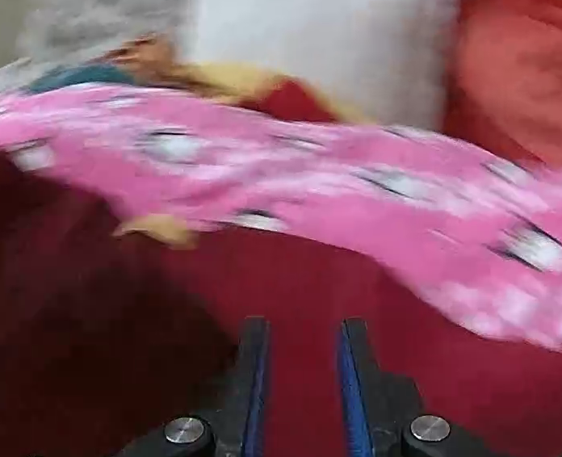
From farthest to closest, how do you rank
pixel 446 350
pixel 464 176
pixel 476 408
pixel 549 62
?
pixel 549 62, pixel 464 176, pixel 446 350, pixel 476 408

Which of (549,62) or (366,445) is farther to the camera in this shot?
(549,62)

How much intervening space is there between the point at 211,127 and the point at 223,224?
128 millimetres

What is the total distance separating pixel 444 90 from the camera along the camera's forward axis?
683mm

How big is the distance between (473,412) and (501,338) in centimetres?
6.8

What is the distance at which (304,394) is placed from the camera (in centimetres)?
21.9

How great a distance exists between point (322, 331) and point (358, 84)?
1.513 ft

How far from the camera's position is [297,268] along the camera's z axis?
0.289 m

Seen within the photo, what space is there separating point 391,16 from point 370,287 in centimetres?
50.7

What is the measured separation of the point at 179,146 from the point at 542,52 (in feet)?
1.741

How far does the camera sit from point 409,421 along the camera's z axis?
83mm

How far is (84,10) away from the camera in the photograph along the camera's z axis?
810mm

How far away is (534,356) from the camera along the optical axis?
0.213 metres

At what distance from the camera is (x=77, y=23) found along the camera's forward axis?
2.693 feet

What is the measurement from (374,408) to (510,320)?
20.5 centimetres

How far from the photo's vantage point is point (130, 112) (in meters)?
0.437

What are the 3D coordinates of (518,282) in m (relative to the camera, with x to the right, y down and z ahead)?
(0.142, 0.033, 0.275)

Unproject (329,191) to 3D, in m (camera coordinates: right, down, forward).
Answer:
(0.035, -0.027, 0.363)

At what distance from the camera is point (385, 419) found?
84mm

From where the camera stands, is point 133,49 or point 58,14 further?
point 58,14

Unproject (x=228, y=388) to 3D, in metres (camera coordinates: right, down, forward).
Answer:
(-0.010, 0.032, 0.095)

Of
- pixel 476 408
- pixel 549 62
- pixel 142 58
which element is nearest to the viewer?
pixel 476 408

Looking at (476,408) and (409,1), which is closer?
(476,408)
